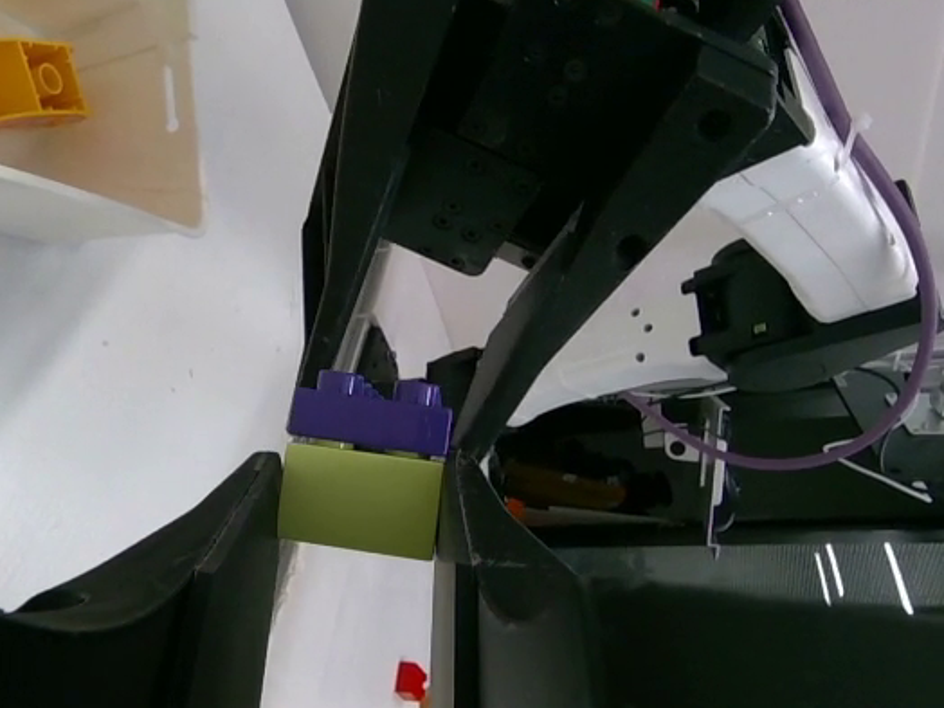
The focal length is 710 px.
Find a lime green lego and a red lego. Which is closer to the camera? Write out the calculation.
Lime green lego: at (354, 499), depth ≈ 13.8 cm
Red lego: at (406, 676), depth ≈ 74.3 cm
Compare the depths: 13.8 < 74.3
Closer to the camera: lime green lego
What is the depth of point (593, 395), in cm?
54.4
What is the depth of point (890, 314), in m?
0.384
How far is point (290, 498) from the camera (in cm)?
13.9
